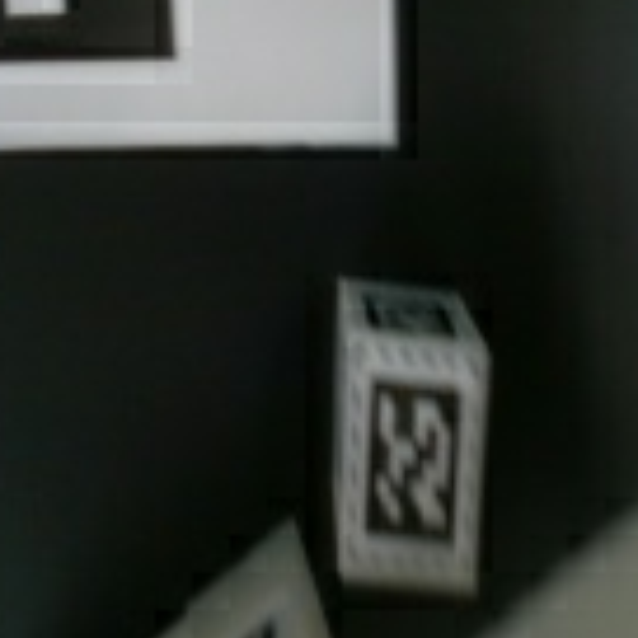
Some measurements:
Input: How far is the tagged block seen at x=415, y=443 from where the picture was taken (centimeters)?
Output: 15.7 centimetres
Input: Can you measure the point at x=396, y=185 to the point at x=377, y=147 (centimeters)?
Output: 0.7 centimetres
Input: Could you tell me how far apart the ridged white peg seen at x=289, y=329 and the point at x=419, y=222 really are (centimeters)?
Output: This image doesn't seem to have a ridged white peg in it.
